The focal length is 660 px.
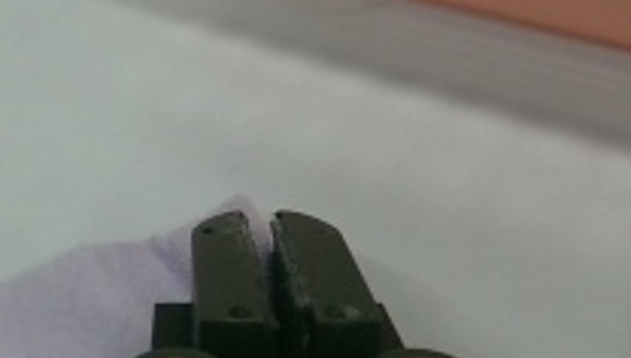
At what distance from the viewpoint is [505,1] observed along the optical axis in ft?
0.552

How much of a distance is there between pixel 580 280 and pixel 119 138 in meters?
0.097

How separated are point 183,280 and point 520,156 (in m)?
0.079

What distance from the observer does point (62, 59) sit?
0.534ft

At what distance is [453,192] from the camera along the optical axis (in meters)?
0.138

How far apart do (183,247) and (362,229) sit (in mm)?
38

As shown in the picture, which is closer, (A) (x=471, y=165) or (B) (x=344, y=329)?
(B) (x=344, y=329)

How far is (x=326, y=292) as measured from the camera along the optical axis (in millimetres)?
81

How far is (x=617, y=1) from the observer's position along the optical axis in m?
0.159

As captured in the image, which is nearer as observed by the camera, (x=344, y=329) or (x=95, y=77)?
(x=344, y=329)

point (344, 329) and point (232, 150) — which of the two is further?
point (232, 150)

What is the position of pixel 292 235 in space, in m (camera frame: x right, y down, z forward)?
(-0.004, 0.008, 0.096)

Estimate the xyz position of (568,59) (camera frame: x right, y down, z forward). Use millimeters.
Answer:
(57, -27, 166)

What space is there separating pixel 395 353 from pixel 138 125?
0.308 ft

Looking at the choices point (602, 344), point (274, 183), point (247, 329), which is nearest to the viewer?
point (247, 329)

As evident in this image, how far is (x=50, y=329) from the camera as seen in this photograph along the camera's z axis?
0.304ft

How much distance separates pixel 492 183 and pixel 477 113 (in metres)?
0.020

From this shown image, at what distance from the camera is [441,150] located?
145 millimetres

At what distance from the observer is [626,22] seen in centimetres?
16.1

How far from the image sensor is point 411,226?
132 mm

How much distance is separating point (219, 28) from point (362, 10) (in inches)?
1.44

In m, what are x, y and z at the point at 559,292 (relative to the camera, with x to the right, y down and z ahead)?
(0.043, 0.020, 0.124)

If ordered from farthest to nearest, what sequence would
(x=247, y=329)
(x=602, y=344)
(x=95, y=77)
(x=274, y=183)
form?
(x=95, y=77) > (x=274, y=183) > (x=602, y=344) > (x=247, y=329)
